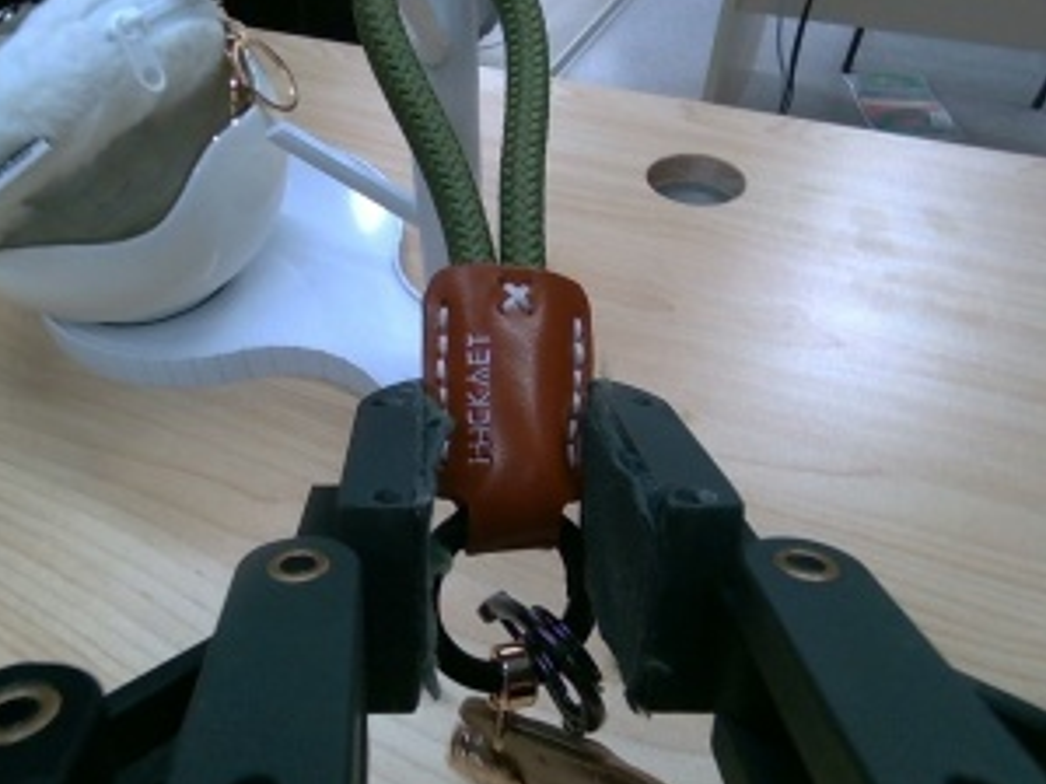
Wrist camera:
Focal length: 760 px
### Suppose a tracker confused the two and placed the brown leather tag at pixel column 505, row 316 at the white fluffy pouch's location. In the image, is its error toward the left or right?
left

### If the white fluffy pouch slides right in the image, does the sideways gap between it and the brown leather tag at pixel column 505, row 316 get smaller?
yes

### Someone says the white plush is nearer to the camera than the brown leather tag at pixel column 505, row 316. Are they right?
no

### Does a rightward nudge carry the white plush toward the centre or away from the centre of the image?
toward the centre

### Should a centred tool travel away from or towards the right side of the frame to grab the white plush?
away from

